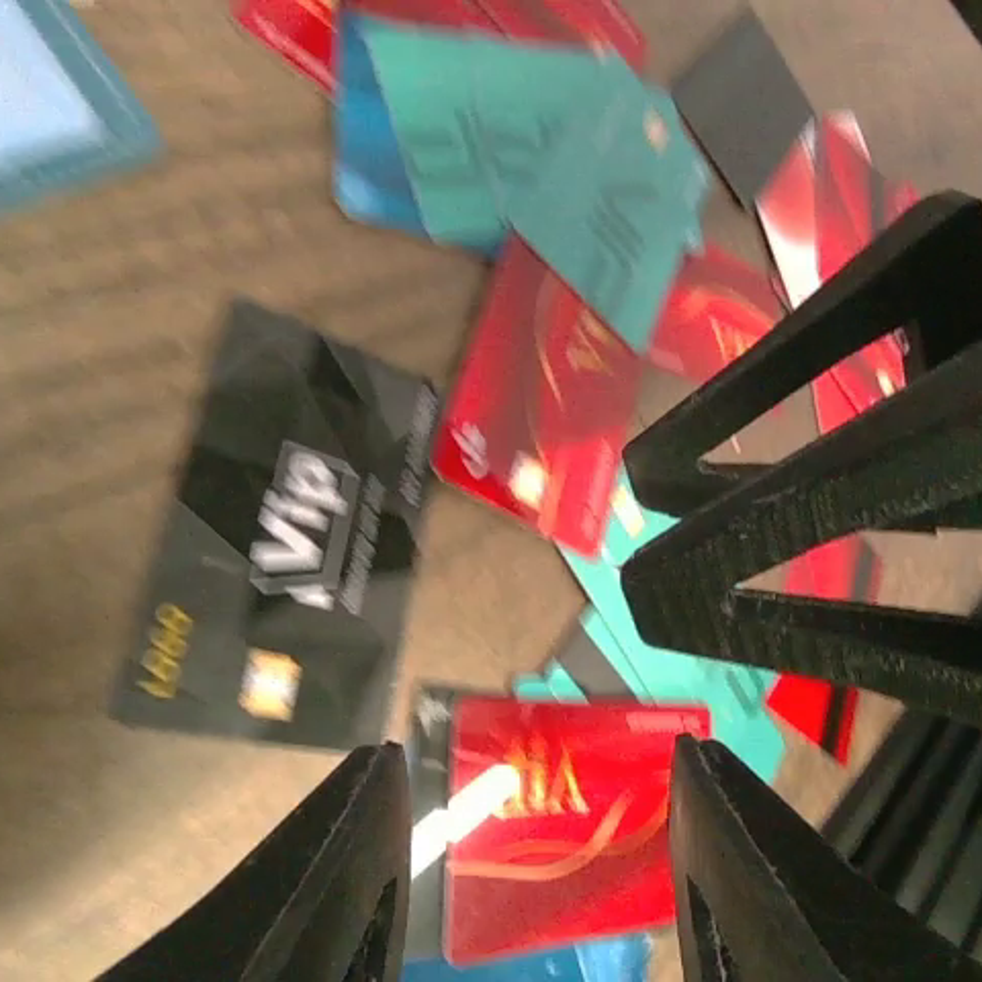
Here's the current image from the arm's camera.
Which side edge of the image is the black card located at (266, 639) close to, right or left?
Left
Would it be wrong to deny that the teal VIP card located at (612, 205) is to the right of the black card located at (266, 639), from the camera's perspective?
Yes
Ranked by vertical place in the image, with rank 1 nearest the top edge, which of the red card located at (543, 399) or the black card located at (266, 639) has the lower-numbered rank?
The red card
